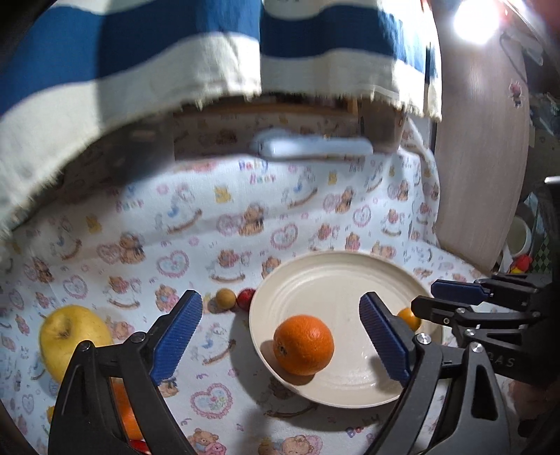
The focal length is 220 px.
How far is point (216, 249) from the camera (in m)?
0.222
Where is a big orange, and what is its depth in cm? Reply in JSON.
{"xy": [304, 343], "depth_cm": 13.8}
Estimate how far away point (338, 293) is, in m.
0.232
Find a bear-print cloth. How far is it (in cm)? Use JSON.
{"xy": [212, 225], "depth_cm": 20.7}
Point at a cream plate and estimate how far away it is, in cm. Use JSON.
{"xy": [323, 285], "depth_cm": 24.2}
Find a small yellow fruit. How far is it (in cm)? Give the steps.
Position in the image: (226, 299)
Opposite edges: (215, 295), (236, 302)
Size in pixels = sqrt((236 - 215)^2 + (302 - 295)^2) = 22 px
Real size ≈ 2.3 cm
Distance from the camera = focal length * real size / size in pixels = 220 * 2.3 / 22 = 23.0 cm
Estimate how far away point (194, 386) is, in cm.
14.1
